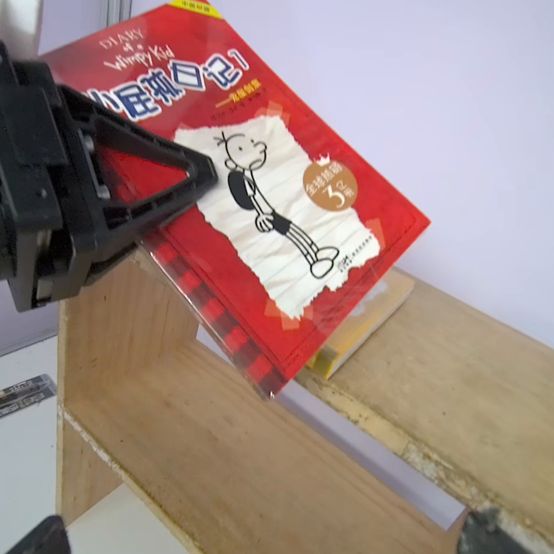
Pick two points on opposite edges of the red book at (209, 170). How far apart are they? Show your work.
Actual size: about 21.1 cm
Edges: (79, 40), (350, 311)
Size in the image = sqrt((350 - 79)^2 + (311 - 40)^2) = 383 px
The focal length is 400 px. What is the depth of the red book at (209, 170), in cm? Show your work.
Distance = focal length * actual size / size in the image = 400 * 21.1 / 383 = 22.0 cm
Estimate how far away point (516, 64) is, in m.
0.421
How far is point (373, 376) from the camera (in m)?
0.230
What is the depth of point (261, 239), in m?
0.212
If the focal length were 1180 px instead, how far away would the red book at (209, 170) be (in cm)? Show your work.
Distance = focal length * actual size / size in the image = 1180 * 21.1 / 383 = 65.0 cm
